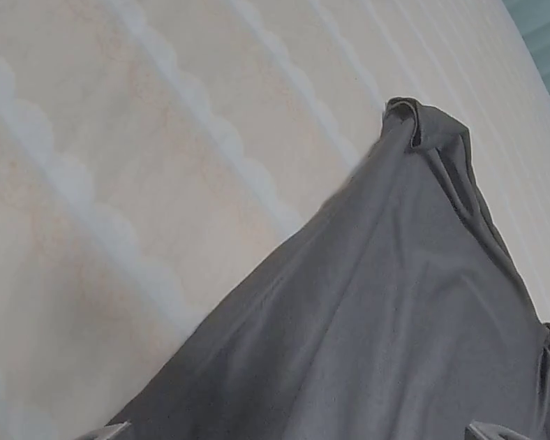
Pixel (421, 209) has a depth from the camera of 0.272 m.
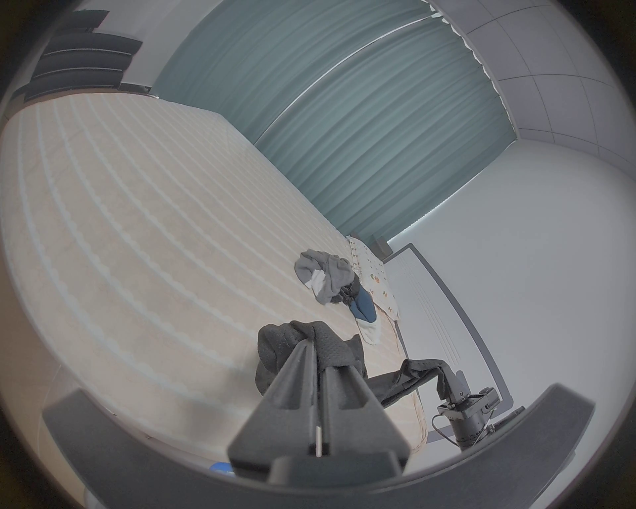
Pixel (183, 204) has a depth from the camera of 0.363 m.
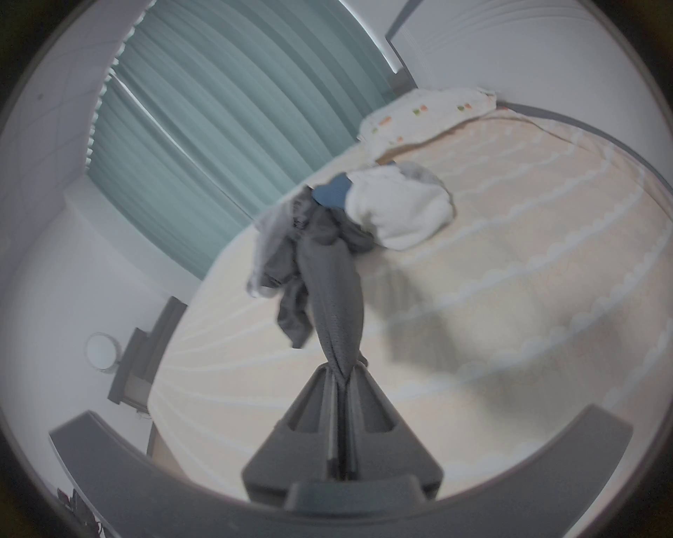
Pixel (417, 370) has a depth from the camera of 0.149 m.
